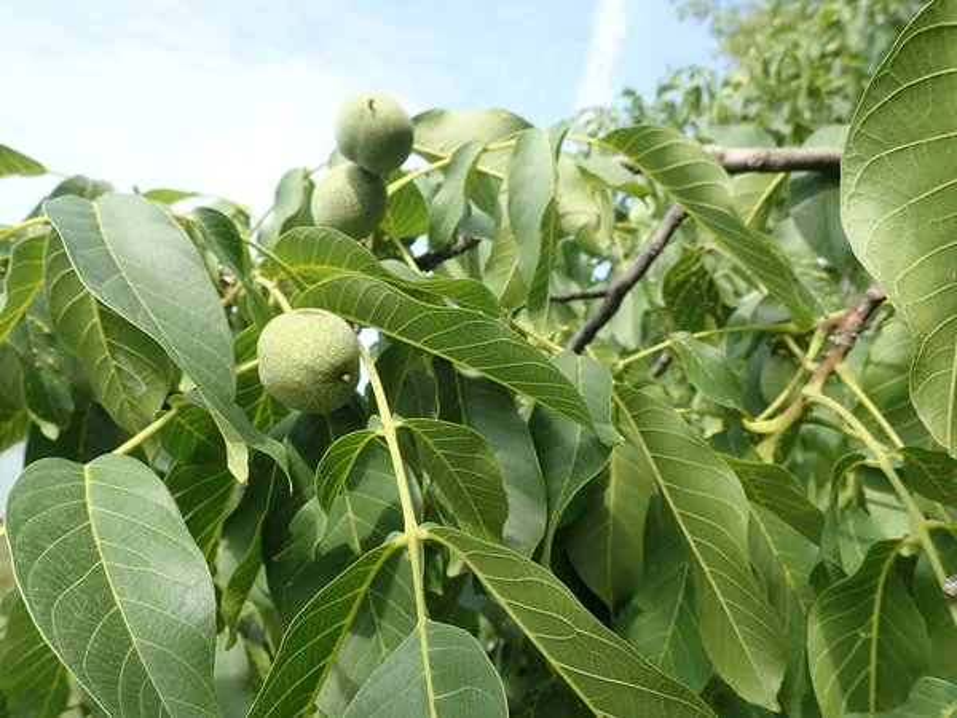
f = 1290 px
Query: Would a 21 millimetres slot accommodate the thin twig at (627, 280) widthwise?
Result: Yes.
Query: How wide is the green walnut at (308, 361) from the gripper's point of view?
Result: Approx. 43 millimetres.
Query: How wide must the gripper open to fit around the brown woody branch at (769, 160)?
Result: Approx. 15 millimetres.
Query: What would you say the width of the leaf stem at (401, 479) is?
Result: Approx. 4 millimetres.
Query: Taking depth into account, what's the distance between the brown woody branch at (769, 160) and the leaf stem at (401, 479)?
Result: Approx. 429 millimetres.
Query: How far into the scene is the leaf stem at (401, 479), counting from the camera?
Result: Approx. 495 millimetres.
